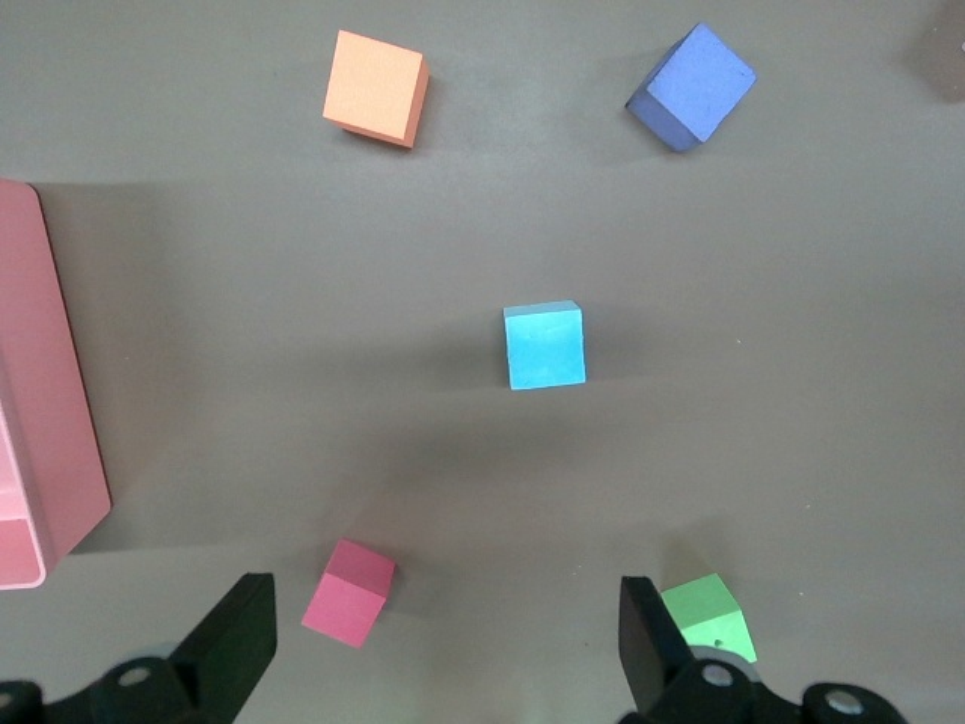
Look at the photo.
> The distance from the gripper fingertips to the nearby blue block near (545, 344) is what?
31.2cm
